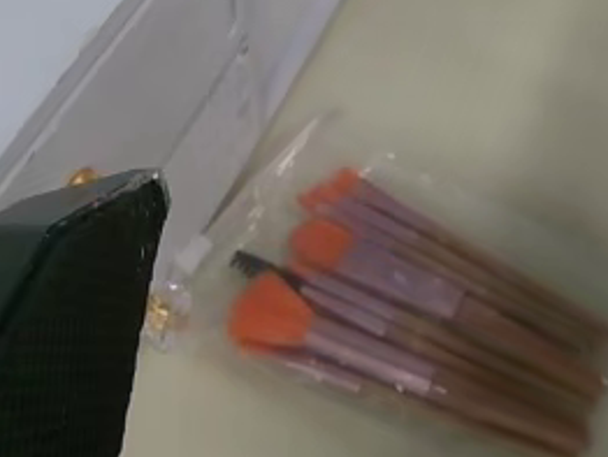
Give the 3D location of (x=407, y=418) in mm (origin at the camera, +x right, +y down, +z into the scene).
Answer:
(30, 53, 264)

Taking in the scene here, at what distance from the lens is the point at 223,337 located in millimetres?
280

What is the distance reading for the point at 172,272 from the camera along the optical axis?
272 millimetres

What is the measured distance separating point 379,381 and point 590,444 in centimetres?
6.2

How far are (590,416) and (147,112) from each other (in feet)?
0.495

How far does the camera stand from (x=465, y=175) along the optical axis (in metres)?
0.303

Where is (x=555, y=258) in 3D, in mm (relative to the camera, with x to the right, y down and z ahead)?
(80, 9, 287)

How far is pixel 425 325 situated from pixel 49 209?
20.1 cm

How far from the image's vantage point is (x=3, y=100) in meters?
0.174

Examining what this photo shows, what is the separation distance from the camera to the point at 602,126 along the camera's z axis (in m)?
0.311

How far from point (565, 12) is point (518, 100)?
48 mm

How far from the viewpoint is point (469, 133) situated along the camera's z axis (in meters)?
0.312

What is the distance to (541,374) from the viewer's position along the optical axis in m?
0.265

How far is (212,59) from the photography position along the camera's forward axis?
0.236 m

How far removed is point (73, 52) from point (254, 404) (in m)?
0.127

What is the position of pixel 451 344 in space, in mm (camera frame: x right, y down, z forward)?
(43, 33, 270)

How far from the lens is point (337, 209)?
293 millimetres
